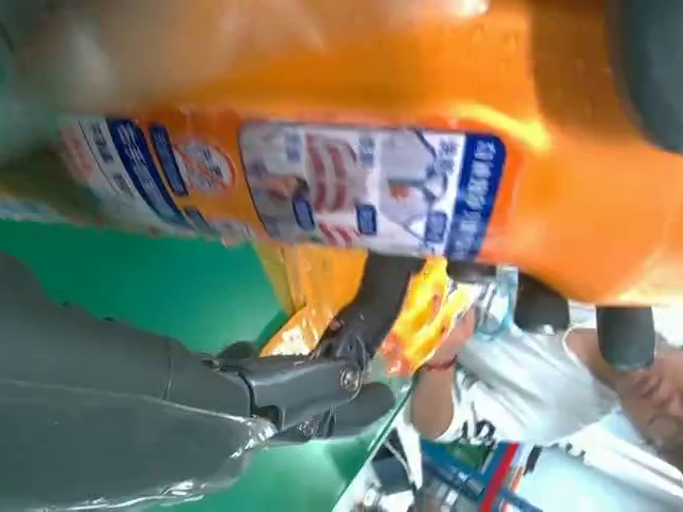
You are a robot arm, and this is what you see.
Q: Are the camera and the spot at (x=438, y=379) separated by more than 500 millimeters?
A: yes
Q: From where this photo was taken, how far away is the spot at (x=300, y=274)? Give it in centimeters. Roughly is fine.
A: About 44 centimeters.
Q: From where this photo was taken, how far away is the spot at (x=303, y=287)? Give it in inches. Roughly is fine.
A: About 18 inches from the camera.
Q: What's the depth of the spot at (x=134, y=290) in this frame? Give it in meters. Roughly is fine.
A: 0.29 meters or so.
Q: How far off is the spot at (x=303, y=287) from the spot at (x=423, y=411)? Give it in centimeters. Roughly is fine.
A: I'd say 61 centimeters.
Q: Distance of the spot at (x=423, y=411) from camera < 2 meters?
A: yes
